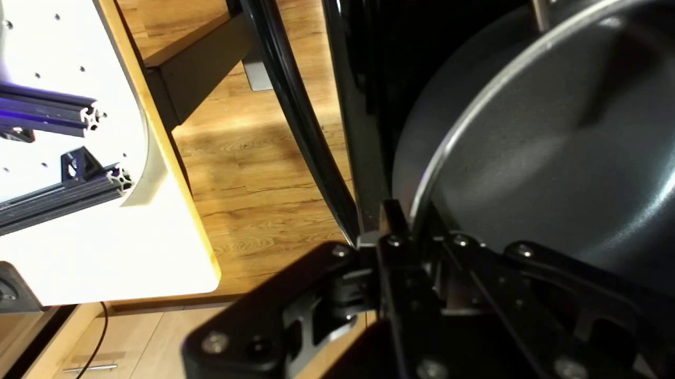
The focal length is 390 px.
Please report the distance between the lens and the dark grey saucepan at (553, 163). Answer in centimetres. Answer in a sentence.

It's roughly 22.3 centimeters from the lens.

